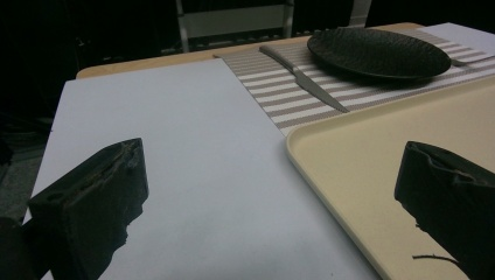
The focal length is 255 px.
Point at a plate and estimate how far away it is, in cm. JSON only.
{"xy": [378, 52], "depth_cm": 42.2}
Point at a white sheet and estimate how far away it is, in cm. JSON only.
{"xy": [176, 153], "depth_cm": 24.4}
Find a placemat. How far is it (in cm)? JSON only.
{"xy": [274, 87], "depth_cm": 34.6}
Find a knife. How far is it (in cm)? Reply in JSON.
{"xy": [303, 78], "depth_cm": 36.0}
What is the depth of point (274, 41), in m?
0.547
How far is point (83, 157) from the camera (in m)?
0.240
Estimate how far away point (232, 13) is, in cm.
167.5
